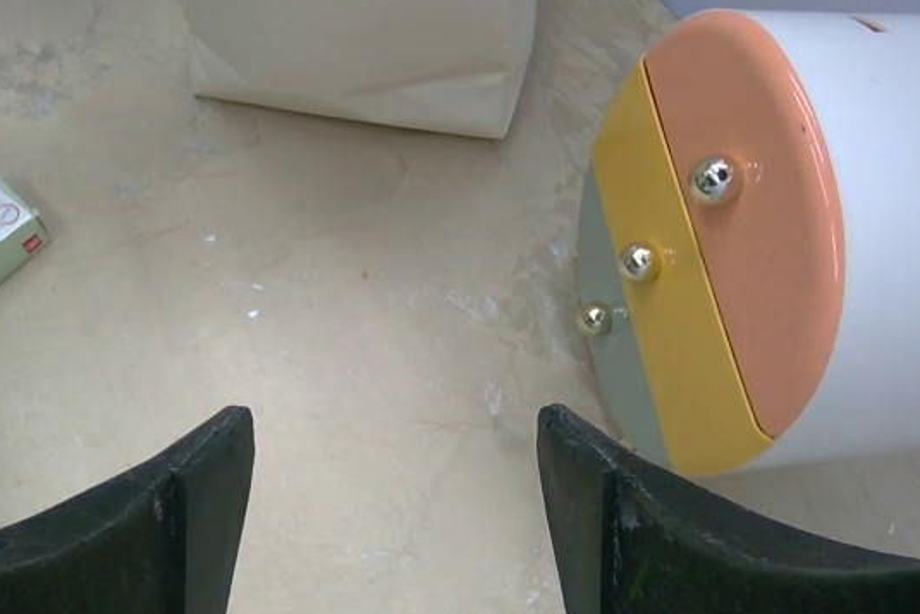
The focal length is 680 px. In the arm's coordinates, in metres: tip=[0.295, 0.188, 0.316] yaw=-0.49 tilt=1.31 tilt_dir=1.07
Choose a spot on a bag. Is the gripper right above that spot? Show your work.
Bag: at (372, 23)
Going straight down, the gripper lands at: (368, 564)
Offset right in the picture ≈ -0.007 m
Offset up in the picture ≈ 0.333 m
Picture right, in the arm's axes = (cos(yaw), sin(yaw)) = (cos(-0.49), sin(-0.49)) = (0.882, -0.471)
Picture up, in the arm's axes = (-sin(yaw), cos(yaw)) = (0.471, 0.882)
Move = offset right · picture right + offset up · picture up = -0.007 · (0.882, -0.471) + 0.333 · (0.471, 0.882) = (0.151, 0.297) m
New position = tip + move = (0.295, 0.188) + (0.151, 0.297) = (0.446, 0.485) m
Length of the move = √(0.151² + 0.297²) = 0.333 m
Lined up (within 0.02 m)? 0.333 ≥ 0.02, so no
